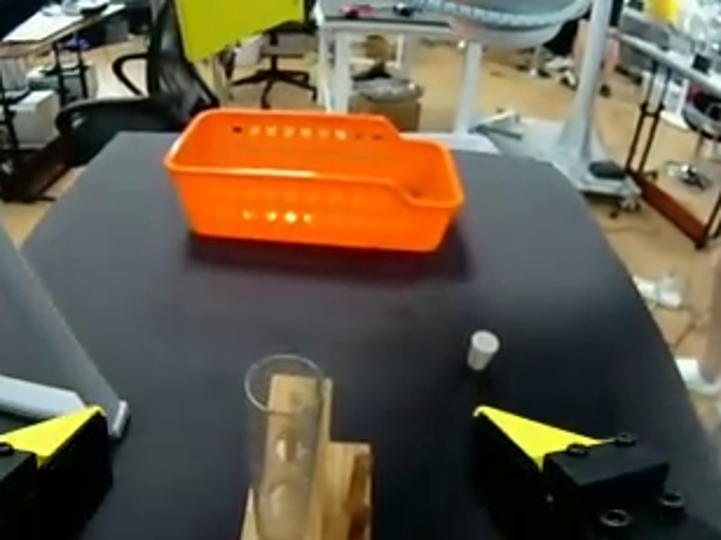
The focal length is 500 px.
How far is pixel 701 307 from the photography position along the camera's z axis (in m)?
1.679

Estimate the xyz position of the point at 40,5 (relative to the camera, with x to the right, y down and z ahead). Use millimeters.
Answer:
(-119, -101, 141)

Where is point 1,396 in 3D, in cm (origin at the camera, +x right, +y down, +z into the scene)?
(-27.1, 10.5, 30.2)

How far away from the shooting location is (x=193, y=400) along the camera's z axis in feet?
1.149

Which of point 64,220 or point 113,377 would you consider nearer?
point 113,377

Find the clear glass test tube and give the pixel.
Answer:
(289,457)

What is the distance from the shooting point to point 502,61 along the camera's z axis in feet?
13.711

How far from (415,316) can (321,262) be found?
0.364ft

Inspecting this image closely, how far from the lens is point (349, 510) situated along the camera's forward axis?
0.912ft

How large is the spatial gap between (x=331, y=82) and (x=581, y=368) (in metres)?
2.311

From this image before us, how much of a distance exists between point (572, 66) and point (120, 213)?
4.747 meters

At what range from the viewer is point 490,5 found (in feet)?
1.004

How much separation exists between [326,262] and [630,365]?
31.6 cm

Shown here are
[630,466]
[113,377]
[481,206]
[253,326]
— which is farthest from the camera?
[481,206]

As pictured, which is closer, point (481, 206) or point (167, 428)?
point (167, 428)

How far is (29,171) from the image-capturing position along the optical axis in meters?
1.919

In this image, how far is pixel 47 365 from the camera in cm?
34.9

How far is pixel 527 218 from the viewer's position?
594mm
